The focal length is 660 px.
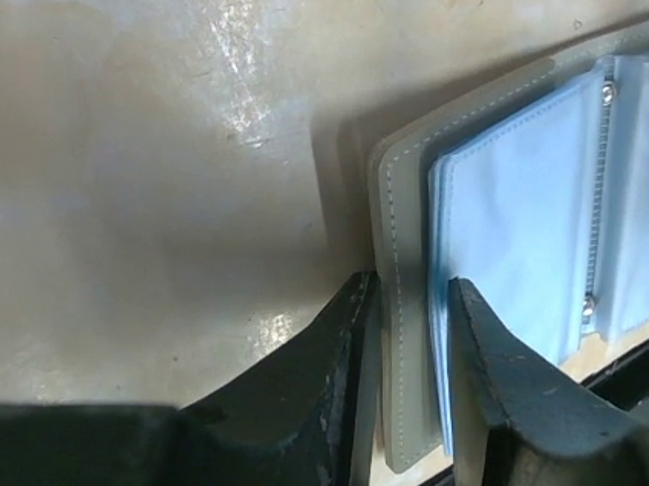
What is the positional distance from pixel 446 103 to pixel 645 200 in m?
0.077

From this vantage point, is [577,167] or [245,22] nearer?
[245,22]

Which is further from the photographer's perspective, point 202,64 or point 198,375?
point 198,375

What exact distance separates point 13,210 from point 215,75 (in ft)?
0.124

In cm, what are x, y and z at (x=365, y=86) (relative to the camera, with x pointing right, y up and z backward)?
(0.8, 3.1, -13.0)

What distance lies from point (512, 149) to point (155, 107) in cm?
7.7

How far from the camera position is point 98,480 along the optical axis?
0.037 metres

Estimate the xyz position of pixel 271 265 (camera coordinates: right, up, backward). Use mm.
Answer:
(-10, -4, -138)

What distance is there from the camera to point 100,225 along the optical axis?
11.6 centimetres

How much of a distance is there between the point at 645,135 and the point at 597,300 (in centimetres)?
5.6

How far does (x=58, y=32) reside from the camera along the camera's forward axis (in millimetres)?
99

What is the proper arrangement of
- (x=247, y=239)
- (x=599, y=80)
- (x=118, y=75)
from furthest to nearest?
1. (x=599, y=80)
2. (x=247, y=239)
3. (x=118, y=75)

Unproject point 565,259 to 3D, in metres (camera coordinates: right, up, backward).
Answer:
(0.066, -0.005, -0.176)

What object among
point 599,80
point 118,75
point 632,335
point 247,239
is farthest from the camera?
point 632,335

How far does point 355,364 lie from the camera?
12.1cm

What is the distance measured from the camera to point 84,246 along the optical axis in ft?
0.381

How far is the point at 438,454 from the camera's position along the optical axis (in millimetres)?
201

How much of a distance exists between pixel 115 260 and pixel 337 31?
5.7 centimetres

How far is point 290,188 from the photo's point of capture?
13.2 cm

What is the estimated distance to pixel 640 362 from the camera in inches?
10.80

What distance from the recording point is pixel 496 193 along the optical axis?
148mm

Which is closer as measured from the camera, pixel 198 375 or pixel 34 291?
pixel 34 291

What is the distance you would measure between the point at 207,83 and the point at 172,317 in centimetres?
4.6
